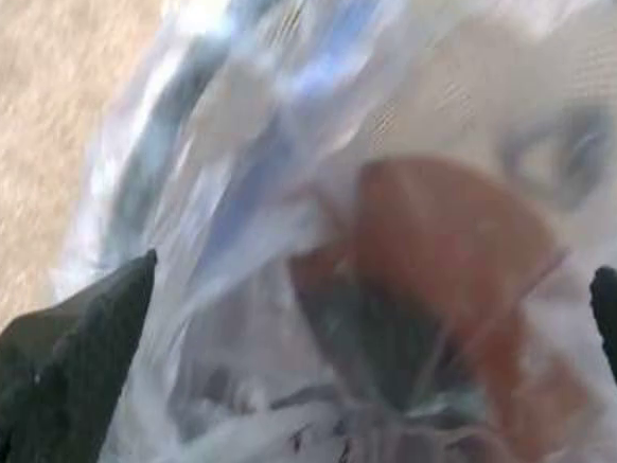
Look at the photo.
[INFO] farther one between pixel [244, 59] and pixel [437, 122]: Pixel [437, 122]
[INFO] farther from lens, pixel [42, 259] or pixel [338, 30]: Pixel [42, 259]
[INFO] camera depth of pixel [546, 107]: 7.7 inches
[INFO] distance pixel [67, 136] to pixel [338, 30]: 12.7 inches
